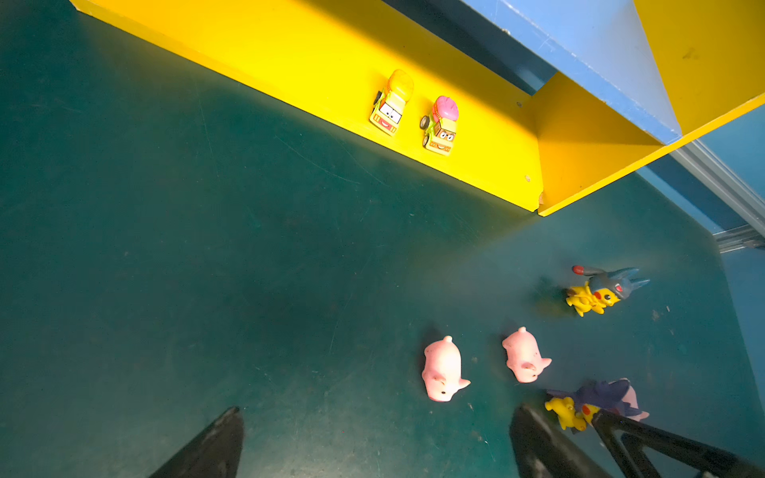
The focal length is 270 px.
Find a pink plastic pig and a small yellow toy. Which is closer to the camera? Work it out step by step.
Pink plastic pig: at (442, 372), depth ~ 21.6 cm
Small yellow toy: at (561, 405), depth ~ 26.1 cm
Comparison: 21.6 < 26.1
Closer: pink plastic pig
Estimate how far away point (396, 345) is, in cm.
22.9
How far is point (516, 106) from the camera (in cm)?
39.1
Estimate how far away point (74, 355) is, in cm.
15.2
